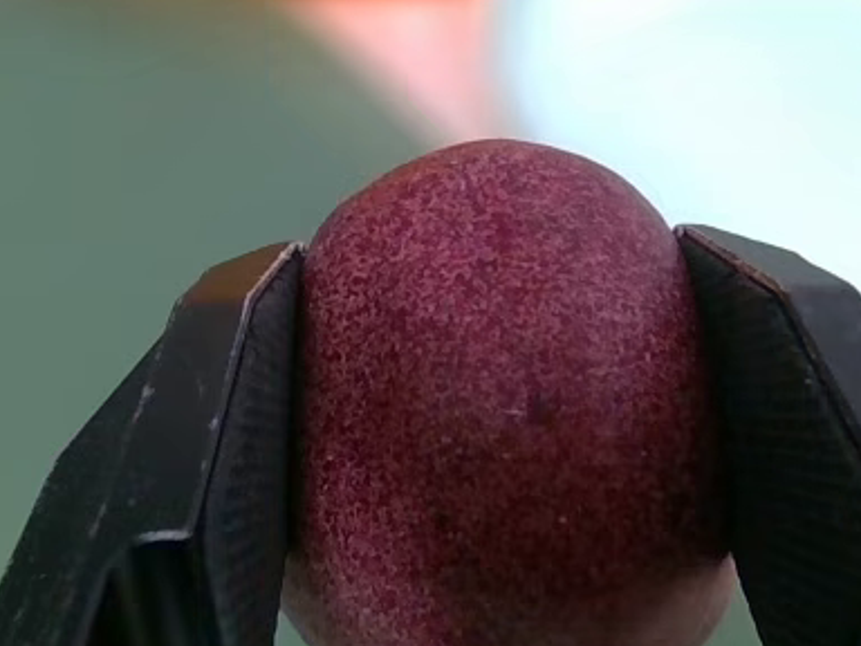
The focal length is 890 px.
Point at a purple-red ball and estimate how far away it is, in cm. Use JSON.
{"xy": [510, 557], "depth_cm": 7.6}
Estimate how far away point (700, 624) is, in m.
0.084
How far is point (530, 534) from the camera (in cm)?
7.6
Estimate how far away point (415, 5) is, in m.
0.241
